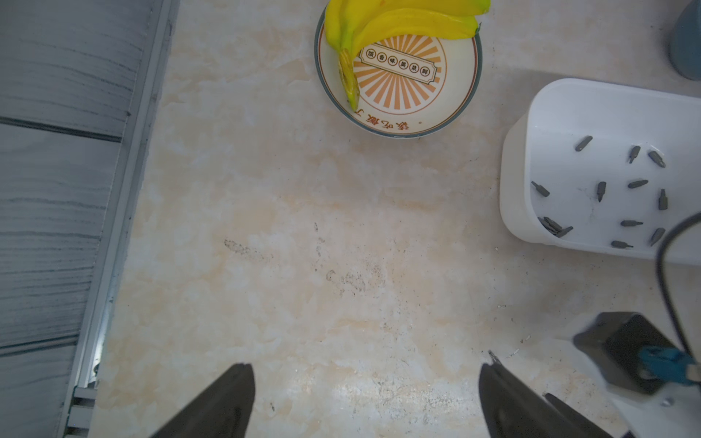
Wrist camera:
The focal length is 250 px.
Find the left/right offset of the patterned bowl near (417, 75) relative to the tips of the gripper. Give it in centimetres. Right 7.8 centimetres
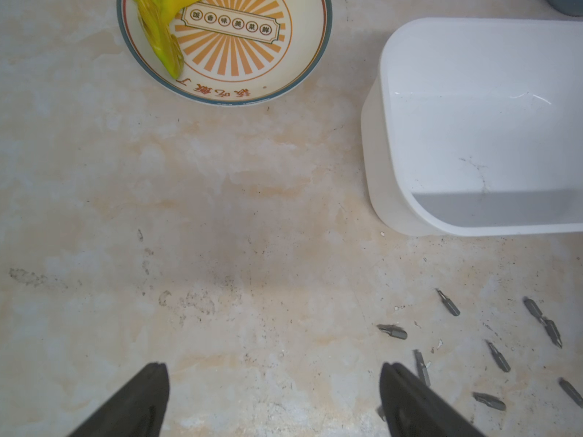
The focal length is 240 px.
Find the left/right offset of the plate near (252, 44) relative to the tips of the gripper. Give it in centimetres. Left 1.1 centimetres
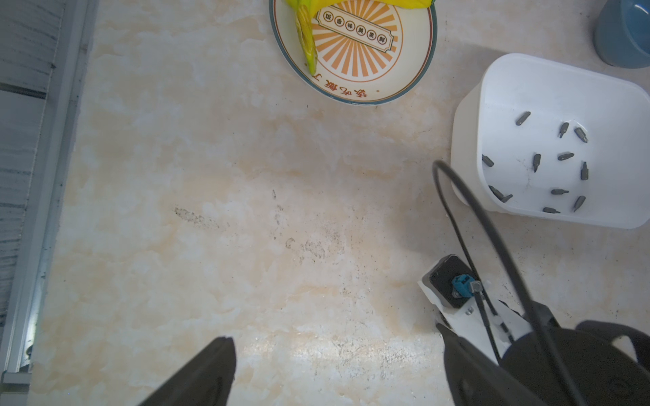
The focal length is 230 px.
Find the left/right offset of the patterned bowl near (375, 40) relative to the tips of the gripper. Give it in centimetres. Right 5.8 centimetres
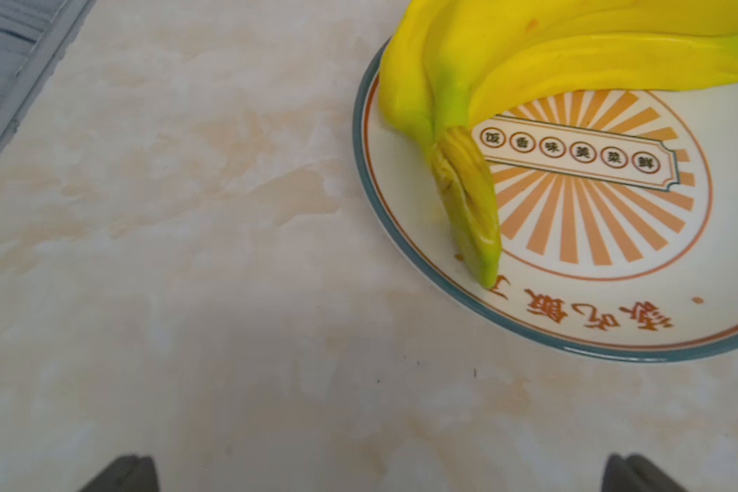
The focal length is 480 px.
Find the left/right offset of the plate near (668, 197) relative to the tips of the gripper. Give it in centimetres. Right 13.3 centimetres
